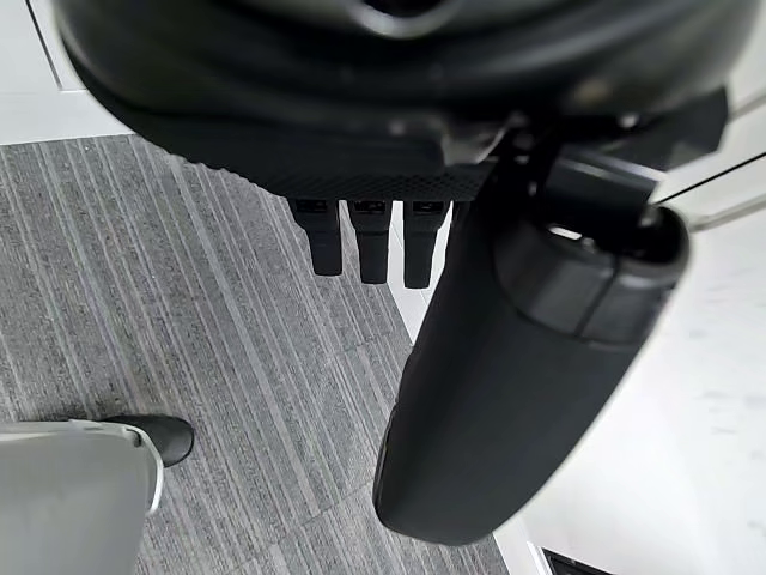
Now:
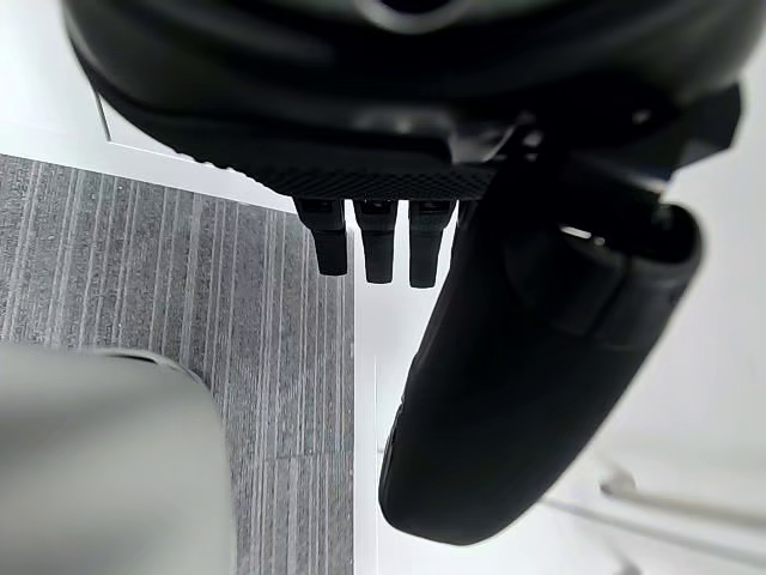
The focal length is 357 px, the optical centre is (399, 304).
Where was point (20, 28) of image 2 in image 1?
out of view
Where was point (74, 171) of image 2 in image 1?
[36, 146]
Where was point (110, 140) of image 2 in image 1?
[62, 89]
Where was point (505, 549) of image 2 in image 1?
hidden
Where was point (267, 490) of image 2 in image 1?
[348, 377]
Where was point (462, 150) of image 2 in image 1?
on the gripper
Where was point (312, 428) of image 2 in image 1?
[364, 316]
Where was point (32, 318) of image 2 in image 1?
[70, 293]
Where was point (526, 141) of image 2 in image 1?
on the gripper
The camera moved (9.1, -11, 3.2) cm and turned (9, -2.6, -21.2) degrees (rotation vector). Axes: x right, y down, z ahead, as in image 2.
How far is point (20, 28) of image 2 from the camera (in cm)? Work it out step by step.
Match in image 1: out of view, so can't triangulate
Depth by eye ≈ 29.5 cm
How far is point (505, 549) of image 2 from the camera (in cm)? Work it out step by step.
Match in image 1: hidden, so can't triangulate
Depth by eye ≈ 32.3 cm
